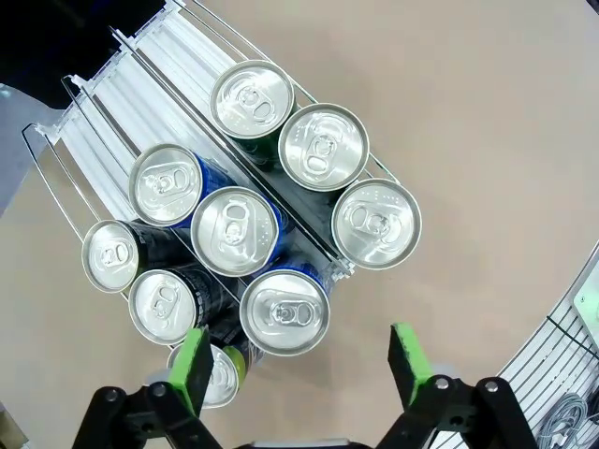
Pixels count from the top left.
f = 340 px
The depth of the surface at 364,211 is 186 mm.
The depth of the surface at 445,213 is 325 mm.
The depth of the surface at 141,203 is 196 mm.
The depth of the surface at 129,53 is 336 mm.
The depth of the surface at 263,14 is 333 mm.
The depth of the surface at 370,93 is 328 mm.
